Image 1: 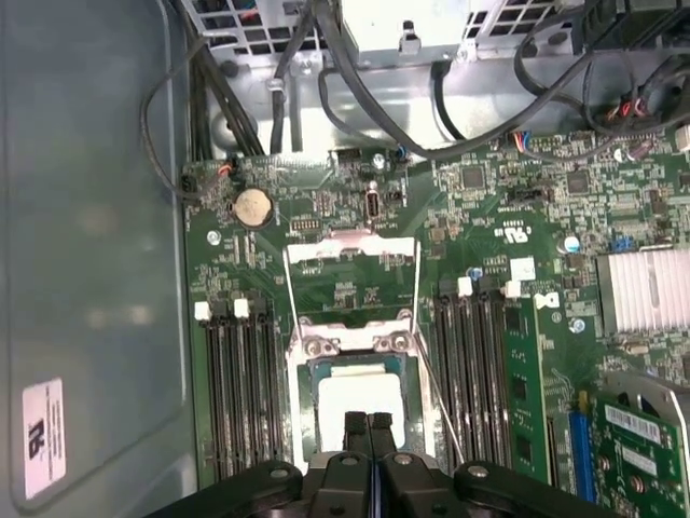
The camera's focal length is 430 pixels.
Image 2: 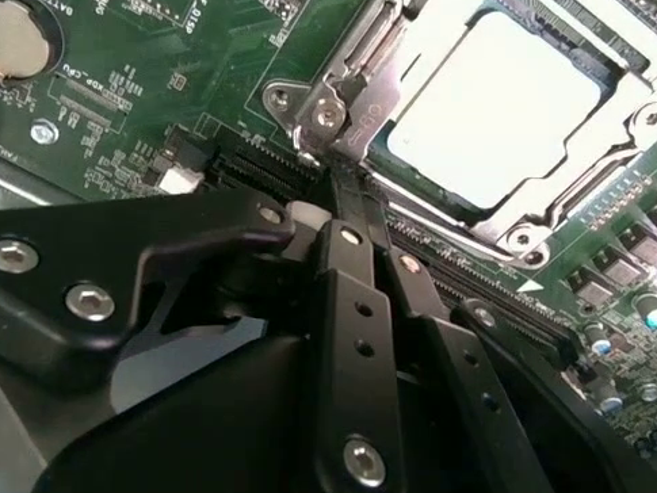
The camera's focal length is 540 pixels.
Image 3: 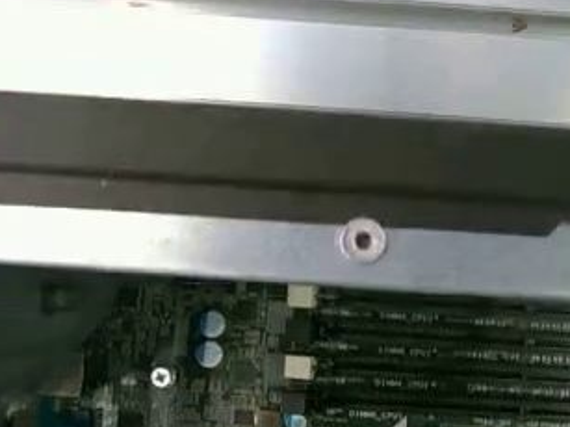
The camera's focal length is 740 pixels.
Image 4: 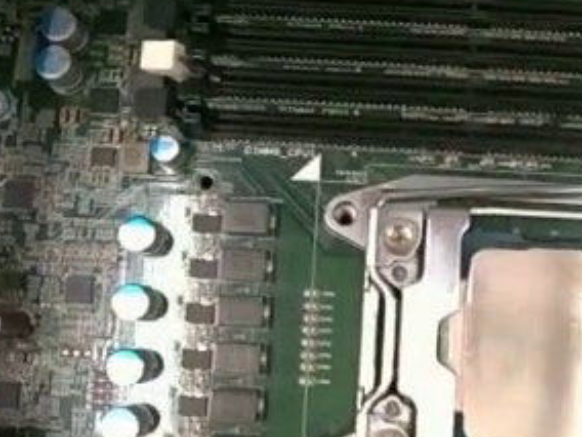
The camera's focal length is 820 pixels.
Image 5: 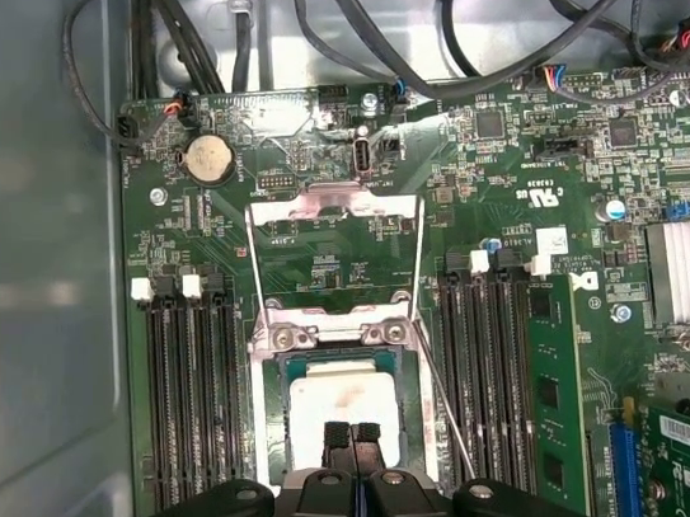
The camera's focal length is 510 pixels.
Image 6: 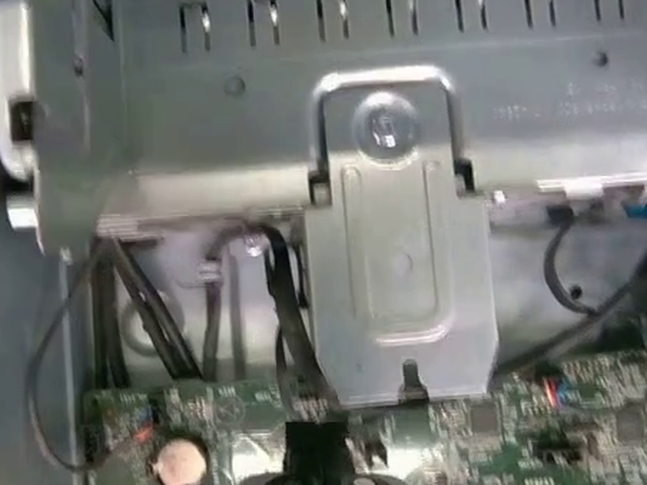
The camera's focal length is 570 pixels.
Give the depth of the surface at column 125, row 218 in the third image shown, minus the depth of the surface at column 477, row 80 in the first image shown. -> -175 mm.
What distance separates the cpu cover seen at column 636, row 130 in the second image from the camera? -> 140 mm.
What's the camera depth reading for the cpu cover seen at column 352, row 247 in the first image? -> 232 mm.
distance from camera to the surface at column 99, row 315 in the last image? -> 241 mm.
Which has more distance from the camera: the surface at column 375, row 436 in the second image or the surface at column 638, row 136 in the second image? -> The surface at column 638, row 136 in the second image.
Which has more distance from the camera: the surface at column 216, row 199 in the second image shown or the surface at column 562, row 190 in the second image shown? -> The surface at column 562, row 190 in the second image shown.
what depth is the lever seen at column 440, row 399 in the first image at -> 227 mm.
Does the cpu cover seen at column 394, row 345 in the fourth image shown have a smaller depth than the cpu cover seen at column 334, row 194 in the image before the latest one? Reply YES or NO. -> YES.
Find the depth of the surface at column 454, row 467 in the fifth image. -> 212 mm.
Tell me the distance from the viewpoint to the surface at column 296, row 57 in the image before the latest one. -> 235 mm.
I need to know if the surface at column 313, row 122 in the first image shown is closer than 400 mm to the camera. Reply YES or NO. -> YES.
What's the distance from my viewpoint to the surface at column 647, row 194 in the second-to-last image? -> 222 mm.
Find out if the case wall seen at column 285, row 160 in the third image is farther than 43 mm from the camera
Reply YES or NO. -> YES.
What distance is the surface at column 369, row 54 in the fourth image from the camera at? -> 186 mm.
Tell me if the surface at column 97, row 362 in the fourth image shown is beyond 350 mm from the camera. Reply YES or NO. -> NO.
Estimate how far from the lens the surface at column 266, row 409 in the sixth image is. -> 231 mm.
